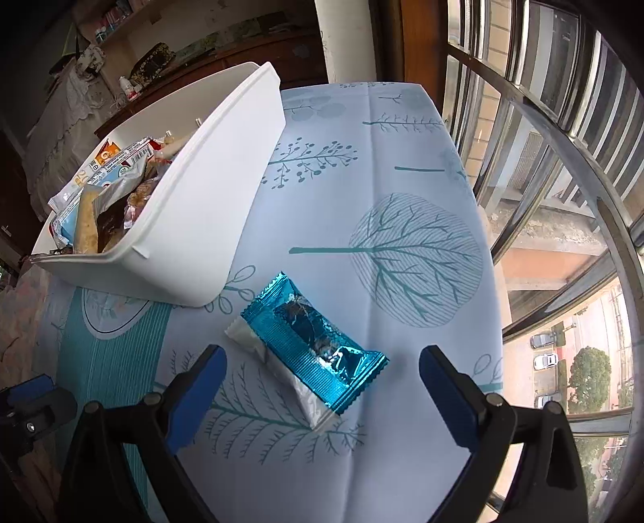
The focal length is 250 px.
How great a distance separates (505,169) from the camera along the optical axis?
585 mm

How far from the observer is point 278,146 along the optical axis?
0.224 m

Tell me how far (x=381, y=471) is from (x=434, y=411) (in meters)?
0.043

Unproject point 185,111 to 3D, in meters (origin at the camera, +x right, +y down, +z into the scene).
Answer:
(-0.175, -0.212, 0.225)

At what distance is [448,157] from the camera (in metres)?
0.181

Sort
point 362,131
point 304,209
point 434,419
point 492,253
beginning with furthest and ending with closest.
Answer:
point 492,253 → point 362,131 → point 304,209 → point 434,419

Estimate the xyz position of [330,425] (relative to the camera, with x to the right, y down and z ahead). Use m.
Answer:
(0.004, 0.077, 0.113)

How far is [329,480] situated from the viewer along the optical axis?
98 millimetres

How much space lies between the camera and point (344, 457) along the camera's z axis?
103 millimetres

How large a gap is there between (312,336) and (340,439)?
0.191 feet

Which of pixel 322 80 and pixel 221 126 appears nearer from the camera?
pixel 221 126

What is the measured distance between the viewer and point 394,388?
11.6 cm

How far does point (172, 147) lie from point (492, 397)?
0.285 meters

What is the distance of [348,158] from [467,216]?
0.363 feet

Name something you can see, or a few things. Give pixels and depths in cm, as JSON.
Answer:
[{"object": "small white packet", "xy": [245, 334], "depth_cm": 12.6}, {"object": "shiny blue snack packet", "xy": [314, 342], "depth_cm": 11.4}]

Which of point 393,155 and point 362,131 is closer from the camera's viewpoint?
point 393,155

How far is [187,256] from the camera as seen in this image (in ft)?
0.373

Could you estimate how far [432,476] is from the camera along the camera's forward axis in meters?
0.088
